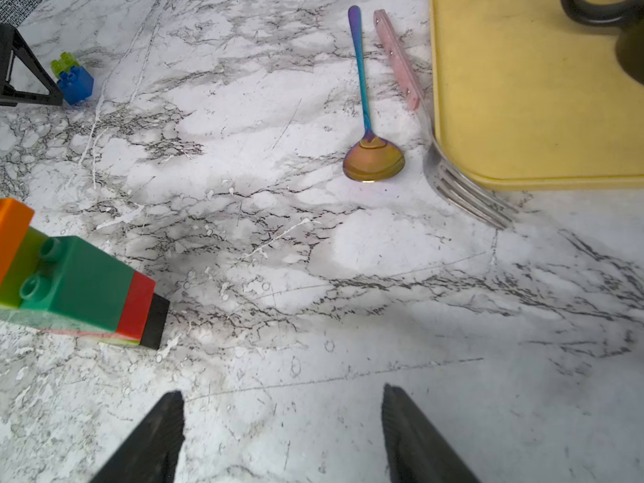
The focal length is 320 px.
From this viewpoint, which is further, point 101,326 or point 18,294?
point 101,326

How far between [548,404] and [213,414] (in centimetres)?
16.8

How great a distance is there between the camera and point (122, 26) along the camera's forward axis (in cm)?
41.7

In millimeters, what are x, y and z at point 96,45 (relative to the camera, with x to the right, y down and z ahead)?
(-326, -264, 410)

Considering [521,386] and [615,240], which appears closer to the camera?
[521,386]

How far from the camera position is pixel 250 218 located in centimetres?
23.4

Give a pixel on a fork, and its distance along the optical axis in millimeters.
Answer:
(469, 198), 199 millimeters

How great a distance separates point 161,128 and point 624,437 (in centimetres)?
37.3

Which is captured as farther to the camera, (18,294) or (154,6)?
(154,6)

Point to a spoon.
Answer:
(372, 153)

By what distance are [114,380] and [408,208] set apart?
22.2 cm

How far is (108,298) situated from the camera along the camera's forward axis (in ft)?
0.466

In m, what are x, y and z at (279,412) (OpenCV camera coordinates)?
(-0.025, 0.088, 0.176)

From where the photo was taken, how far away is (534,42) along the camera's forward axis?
24.9cm

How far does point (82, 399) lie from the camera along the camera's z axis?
0.644ft

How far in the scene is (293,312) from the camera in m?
0.198

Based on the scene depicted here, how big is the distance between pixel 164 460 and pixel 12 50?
1.194ft

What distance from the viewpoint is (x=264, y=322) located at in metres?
0.199

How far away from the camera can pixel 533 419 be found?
159mm
